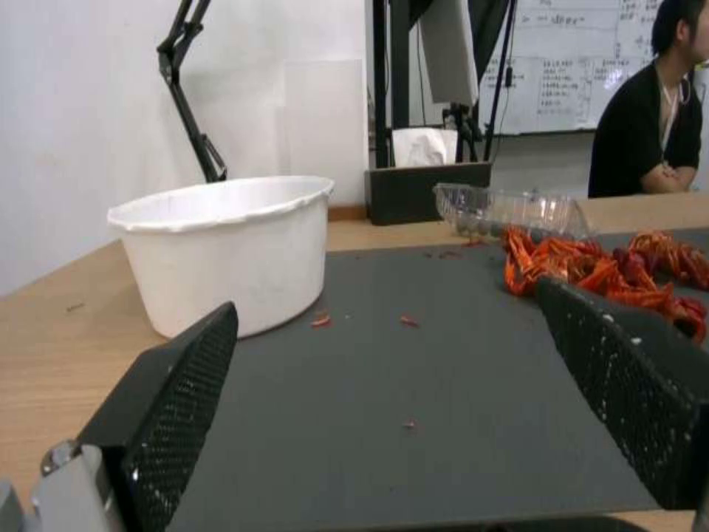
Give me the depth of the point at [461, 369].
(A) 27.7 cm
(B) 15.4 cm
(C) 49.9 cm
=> A
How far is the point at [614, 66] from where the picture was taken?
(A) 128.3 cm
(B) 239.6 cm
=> B
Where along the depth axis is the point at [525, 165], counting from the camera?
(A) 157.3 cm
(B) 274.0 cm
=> B
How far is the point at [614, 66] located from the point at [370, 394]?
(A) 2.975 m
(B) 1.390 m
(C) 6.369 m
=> A
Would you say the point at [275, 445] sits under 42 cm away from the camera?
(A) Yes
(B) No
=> A
